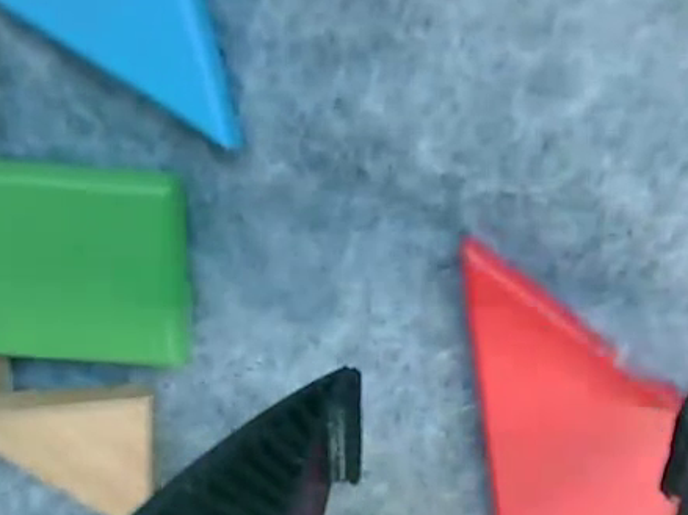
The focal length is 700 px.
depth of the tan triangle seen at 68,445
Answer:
145 mm
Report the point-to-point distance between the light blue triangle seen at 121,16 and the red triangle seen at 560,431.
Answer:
110 mm
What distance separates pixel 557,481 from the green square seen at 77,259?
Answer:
103 mm
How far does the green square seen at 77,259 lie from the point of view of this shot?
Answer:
132 mm
